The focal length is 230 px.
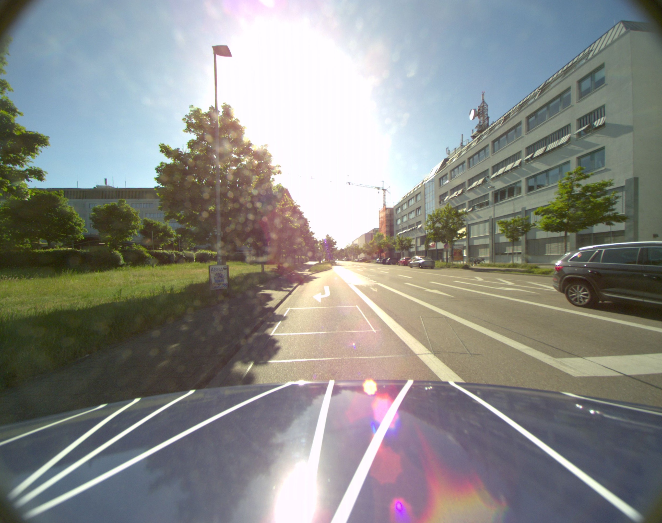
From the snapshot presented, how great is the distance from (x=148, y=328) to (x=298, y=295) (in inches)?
250

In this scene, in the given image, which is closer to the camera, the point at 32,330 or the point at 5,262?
the point at 32,330

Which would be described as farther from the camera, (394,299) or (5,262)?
(5,262)

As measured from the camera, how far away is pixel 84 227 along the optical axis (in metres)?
28.2

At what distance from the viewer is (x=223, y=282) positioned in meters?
8.59

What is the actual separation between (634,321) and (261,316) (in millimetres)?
8897

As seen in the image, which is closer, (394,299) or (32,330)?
(32,330)

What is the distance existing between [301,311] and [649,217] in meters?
28.0

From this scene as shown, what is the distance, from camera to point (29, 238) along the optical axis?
2510 centimetres

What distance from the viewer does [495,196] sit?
107 feet

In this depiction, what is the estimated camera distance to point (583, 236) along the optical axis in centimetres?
2191

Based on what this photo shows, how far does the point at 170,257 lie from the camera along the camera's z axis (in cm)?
3095

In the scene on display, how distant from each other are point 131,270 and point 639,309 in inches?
1177

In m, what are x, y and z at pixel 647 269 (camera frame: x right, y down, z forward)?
(6.76, 0.10, 4.98)

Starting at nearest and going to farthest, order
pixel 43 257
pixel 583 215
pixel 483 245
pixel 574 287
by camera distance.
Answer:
pixel 574 287, pixel 583 215, pixel 43 257, pixel 483 245

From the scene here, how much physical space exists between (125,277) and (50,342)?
54.8ft

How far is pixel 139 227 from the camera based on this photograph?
27546 mm

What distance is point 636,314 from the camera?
582 centimetres

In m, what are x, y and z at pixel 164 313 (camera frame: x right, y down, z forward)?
(-4.20, 1.23, 5.80)

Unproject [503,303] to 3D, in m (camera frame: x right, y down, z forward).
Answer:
(5.55, 1.28, 7.54)

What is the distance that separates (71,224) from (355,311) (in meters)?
37.4

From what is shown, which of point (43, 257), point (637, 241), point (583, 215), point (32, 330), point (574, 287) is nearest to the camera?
point (32, 330)

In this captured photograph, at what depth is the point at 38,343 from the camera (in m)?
3.79
